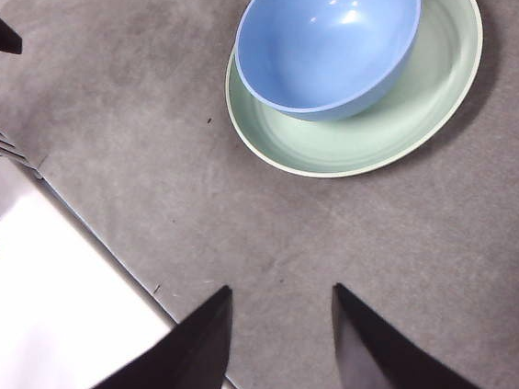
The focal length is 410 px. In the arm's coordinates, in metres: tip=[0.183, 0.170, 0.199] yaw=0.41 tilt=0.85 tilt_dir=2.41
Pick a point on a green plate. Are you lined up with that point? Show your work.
Green plate: at (363, 143)
Where the gripper would land if it went straight down: (393, 336)
Gap right in the image ≈ -0.008 m
Gap up in the image ≈ 0.141 m
Image right, in the arm's axes = (cos(yaw), sin(yaw)) = (cos(0.41), sin(0.41)) = (0.917, 0.399)
Image up, in the arm's axes = (-sin(yaw), cos(yaw)) = (-0.399, 0.917)
Move = gap right * image right + gap up * image up = -0.008 * (0.917, 0.399) + 0.141 * (-0.399, 0.917) = (-0.064, 0.126) m
Target = tip + move = (0.183, 0.170) + (-0.064, 0.126) = (0.119, 0.296) m
Distance to move = sqrt((-0.064)^2 + 0.126^2) = 0.141 m
Lined up (within 0.02 m)? 0.141 >= 0.02, so no
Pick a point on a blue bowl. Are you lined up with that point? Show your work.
Blue bowl: at (324, 44)
Where the gripper would land if it went straight down: (393, 336)
Gap right in the image ≈ -0.031 m
Gap up in the image ≈ 0.234 m
Image right, in the arm's axes = (cos(yaw), sin(yaw)) = (cos(0.41), sin(0.41)) = (0.917, 0.399)
Image up, in the arm's axes = (-sin(yaw), cos(yaw)) = (-0.399, 0.917)
Move = gap right * image right + gap up * image up = -0.031 * (0.917, 0.399) + 0.234 * (-0.399, 0.917) = (-0.122, 0.202) m
Target = tip + move = (0.183, 0.170) + (-0.122, 0.202) = (0.061, 0.372) m
Distance to move = sqrt((-0.122)^2 + 0.202^2) = 0.236 m
Lined up (within 0.02 m)? 0.236 >= 0.02, so no
